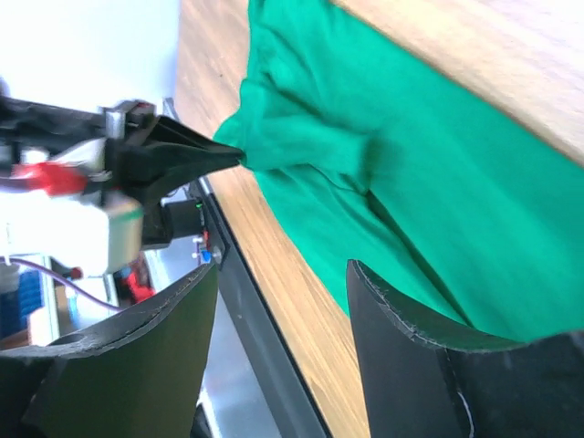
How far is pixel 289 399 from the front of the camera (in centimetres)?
44.9

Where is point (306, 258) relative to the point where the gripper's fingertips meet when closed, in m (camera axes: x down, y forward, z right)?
(0.016, 0.192, 0.017)

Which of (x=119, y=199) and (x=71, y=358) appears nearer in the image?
(x=71, y=358)

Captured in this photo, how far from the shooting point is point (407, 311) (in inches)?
3.55

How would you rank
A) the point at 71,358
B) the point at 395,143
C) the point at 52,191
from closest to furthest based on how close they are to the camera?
the point at 71,358, the point at 52,191, the point at 395,143

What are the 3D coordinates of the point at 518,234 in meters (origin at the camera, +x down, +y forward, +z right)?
(0.006, 0.179, 0.113)

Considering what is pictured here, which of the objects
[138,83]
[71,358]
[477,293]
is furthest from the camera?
[138,83]

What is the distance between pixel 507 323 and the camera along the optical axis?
19.2cm

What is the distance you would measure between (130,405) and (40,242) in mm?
189

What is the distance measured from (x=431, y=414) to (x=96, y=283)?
6.371 feet

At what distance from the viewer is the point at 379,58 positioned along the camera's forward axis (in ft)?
0.77

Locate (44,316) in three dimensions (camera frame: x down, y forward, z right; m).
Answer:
(0.431, 1.626, -1.138)

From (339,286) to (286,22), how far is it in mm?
239

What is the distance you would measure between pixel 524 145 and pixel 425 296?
10.6 centimetres

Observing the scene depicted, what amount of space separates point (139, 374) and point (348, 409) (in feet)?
1.05

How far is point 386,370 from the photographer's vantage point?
8.9 cm

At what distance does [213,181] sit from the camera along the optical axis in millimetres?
569

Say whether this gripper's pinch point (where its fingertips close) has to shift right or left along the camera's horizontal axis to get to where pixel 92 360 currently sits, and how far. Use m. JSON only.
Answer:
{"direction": "left", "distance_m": 0.028}

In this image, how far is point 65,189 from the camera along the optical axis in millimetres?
183

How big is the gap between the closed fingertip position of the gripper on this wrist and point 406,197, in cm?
12.3

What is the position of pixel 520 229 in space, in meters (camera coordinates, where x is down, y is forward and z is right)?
(0.004, 0.178, 0.113)

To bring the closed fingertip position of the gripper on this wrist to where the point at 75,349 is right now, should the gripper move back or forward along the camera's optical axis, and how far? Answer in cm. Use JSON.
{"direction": "back", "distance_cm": 8.6}

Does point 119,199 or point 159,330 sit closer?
point 159,330

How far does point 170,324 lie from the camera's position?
92 millimetres

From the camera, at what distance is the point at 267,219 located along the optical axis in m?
0.43

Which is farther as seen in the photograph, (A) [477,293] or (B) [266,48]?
(B) [266,48]

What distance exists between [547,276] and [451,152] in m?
0.08
